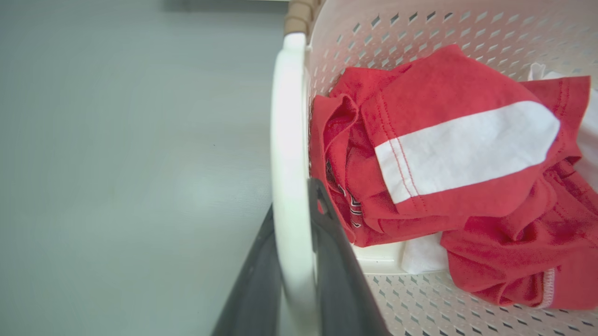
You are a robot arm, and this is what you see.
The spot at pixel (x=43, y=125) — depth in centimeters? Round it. 31 centimeters
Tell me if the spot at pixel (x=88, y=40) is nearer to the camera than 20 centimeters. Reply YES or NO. NO
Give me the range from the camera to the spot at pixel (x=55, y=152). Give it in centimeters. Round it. 29 centimeters
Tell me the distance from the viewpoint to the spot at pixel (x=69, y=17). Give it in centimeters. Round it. 34 centimeters
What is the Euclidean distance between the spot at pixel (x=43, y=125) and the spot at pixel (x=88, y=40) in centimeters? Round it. 14 centimeters
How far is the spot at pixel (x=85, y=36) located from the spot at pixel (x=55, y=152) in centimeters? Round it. 18 centimeters
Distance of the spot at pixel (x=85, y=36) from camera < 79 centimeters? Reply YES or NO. YES
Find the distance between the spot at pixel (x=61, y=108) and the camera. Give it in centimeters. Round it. 30 centimeters
